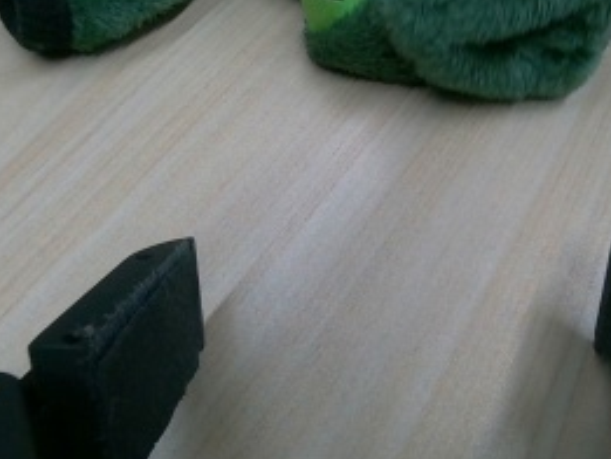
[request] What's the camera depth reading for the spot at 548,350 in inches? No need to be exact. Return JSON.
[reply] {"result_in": 4}
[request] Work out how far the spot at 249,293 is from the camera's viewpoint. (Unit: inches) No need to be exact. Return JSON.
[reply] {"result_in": 4}
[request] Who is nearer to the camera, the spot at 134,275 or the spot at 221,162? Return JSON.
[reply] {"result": "spot at 134,275"}
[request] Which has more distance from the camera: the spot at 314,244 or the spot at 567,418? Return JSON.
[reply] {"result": "spot at 314,244"}
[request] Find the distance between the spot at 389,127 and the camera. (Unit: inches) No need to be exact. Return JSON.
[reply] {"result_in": 5}
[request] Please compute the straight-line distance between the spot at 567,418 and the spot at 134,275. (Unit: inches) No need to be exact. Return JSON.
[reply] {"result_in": 3}
